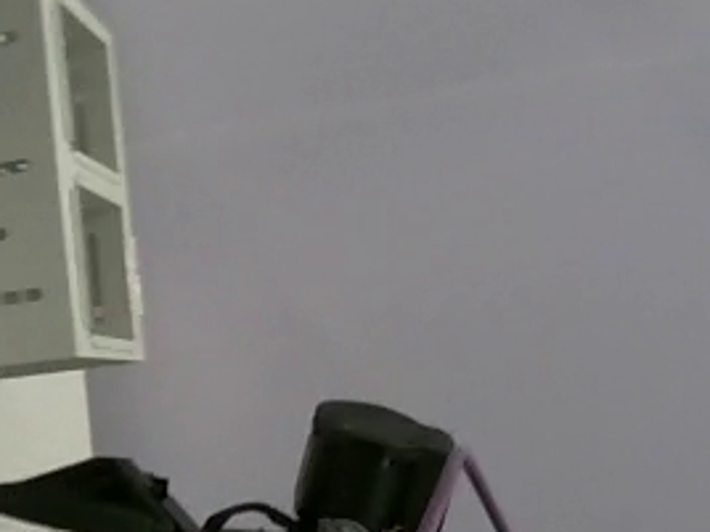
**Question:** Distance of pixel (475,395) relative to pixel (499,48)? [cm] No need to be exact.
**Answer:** Going straight from pixel (499,48) to pixel (475,395) covers 28 cm.

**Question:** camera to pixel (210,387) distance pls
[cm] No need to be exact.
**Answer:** The distance from the camera to pixel (210,387) is 88 cm.

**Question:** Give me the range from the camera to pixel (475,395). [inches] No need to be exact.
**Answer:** Pixel (475,395) sits 34 in from the camera.

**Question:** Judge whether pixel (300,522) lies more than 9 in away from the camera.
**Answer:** yes

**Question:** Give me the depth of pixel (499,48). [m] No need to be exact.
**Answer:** Seen from the camera, pixel (499,48) lies at a depth of 0.90 m.

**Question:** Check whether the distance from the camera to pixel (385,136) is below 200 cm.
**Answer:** yes

